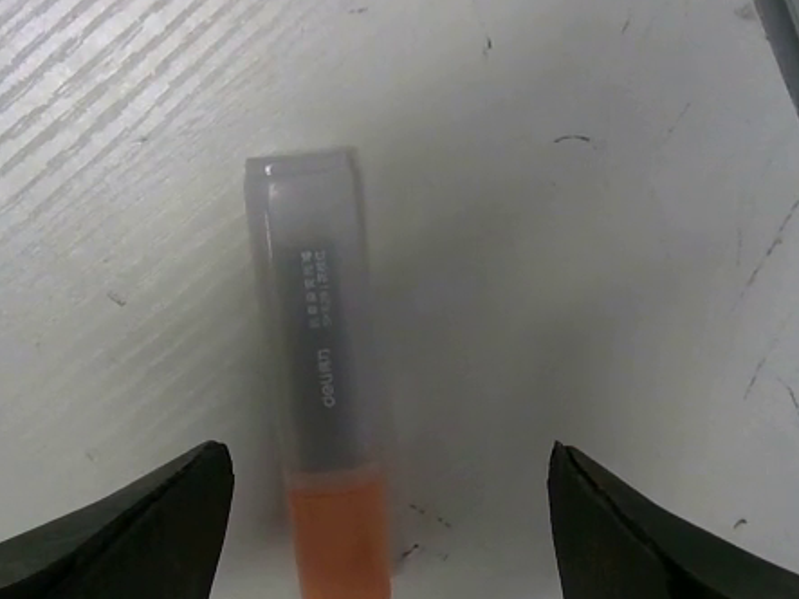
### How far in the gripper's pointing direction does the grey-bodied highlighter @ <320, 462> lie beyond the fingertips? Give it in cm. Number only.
1

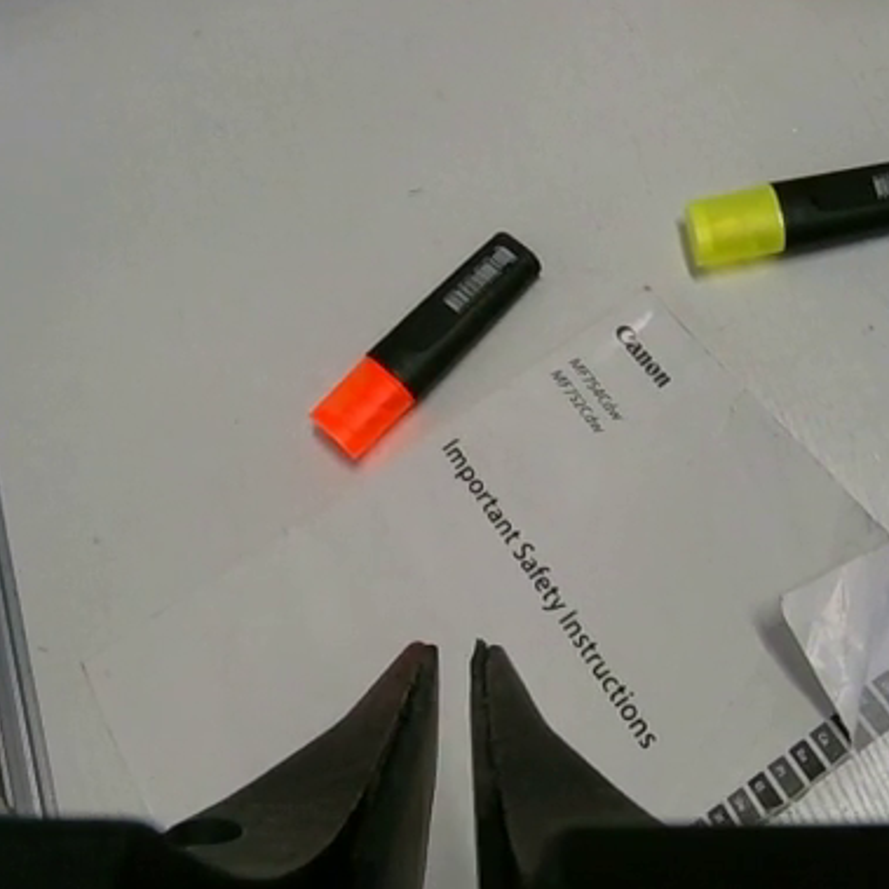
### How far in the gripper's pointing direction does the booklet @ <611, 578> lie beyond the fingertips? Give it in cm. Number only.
11

